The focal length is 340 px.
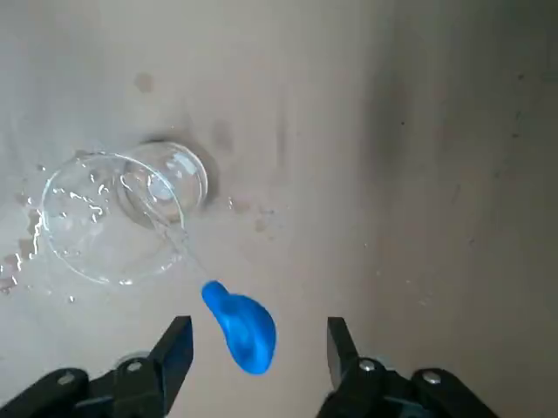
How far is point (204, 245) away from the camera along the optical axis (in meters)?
0.35

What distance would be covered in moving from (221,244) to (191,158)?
0.09 m

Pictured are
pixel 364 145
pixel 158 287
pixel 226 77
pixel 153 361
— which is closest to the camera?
pixel 153 361

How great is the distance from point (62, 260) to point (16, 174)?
96mm

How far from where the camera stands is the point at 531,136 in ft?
1.12

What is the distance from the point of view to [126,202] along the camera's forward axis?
0.34 metres

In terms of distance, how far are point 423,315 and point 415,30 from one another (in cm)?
30.5

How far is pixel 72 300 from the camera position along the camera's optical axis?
1.198 ft

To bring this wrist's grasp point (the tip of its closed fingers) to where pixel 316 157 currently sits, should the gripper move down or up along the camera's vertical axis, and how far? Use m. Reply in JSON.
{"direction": "up", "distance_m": 0.107}

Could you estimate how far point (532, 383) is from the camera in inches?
17.02

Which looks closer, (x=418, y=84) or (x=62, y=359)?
(x=418, y=84)

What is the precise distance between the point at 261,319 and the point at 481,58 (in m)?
0.32

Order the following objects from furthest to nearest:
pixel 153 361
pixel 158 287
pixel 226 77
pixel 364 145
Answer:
pixel 158 287, pixel 364 145, pixel 226 77, pixel 153 361

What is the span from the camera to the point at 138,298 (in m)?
0.37

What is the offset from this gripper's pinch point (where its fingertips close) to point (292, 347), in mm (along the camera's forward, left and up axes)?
(241, -23, -106)

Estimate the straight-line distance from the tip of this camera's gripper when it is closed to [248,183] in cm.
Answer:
20.2

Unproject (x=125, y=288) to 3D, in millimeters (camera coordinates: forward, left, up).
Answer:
(364, 168, -85)

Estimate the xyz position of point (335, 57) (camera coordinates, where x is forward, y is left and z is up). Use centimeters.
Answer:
(30.9, -5.1, 14.1)

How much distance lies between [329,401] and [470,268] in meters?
0.36

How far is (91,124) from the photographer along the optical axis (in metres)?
0.31

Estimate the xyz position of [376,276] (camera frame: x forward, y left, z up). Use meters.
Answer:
(0.375, -0.107, -0.074)

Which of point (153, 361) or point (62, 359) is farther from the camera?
point (62, 359)

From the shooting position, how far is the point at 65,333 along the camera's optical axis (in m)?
0.38

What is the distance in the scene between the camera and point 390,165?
341 mm

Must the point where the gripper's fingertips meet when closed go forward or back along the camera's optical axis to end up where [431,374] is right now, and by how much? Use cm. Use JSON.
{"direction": "back", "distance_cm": 5.9}

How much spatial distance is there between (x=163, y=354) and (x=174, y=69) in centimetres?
26.7

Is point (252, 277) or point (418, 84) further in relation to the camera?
point (252, 277)
